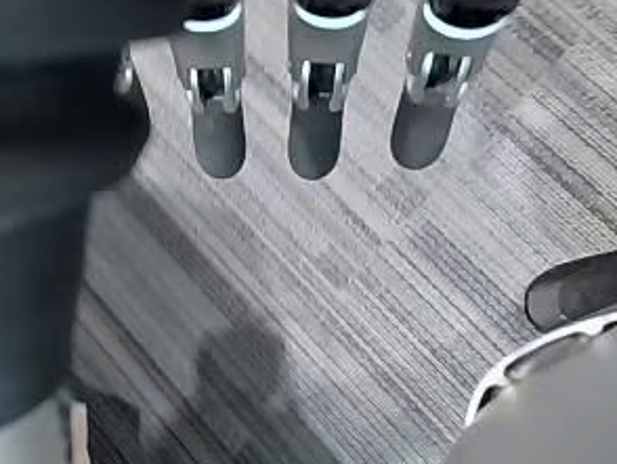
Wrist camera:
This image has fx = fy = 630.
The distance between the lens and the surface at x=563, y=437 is 0.12 meters.
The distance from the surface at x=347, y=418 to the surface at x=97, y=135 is 0.53 meters.
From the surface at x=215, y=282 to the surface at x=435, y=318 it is 0.21 meters.
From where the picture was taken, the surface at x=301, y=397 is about 0.56 meters away.
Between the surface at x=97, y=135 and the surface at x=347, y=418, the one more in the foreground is the surface at x=97, y=135.
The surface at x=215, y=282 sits 0.60 meters from the camera.
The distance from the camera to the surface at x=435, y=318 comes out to 0.55 meters.
